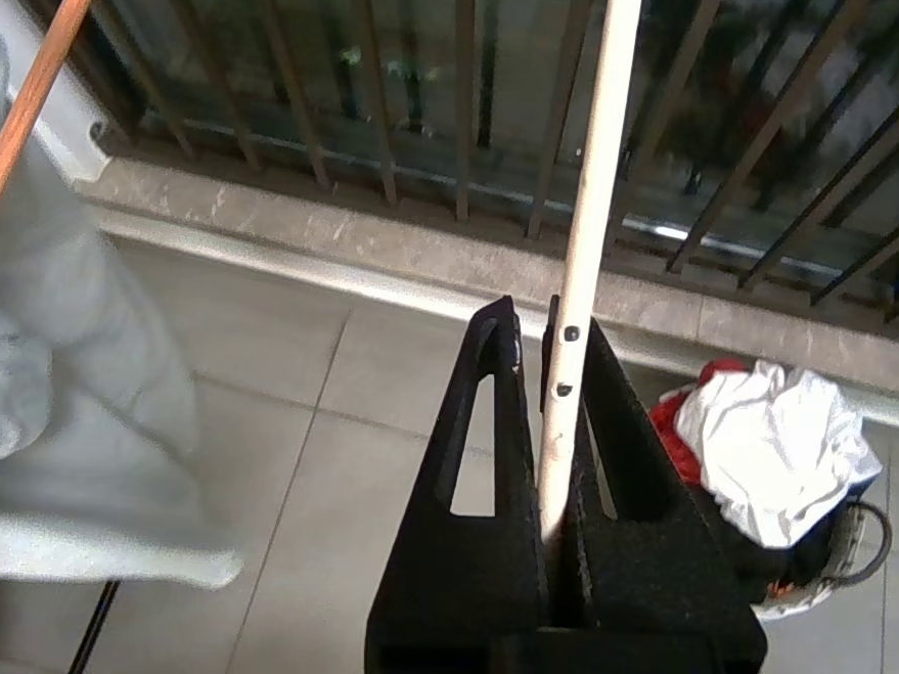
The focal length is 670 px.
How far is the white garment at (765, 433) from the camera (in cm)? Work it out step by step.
True span ≈ 25.6 cm
Edges: (716, 373), (829, 511)
Span in pixels = √((829 − 716)² + (511 − 373)²) = 178 px
Depth = focal length × true span ÷ span in pixels = 670 × 25.6 ÷ 178 = 96.4 cm
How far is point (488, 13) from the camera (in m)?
0.75
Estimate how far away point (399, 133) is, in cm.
100.9
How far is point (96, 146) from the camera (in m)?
1.26
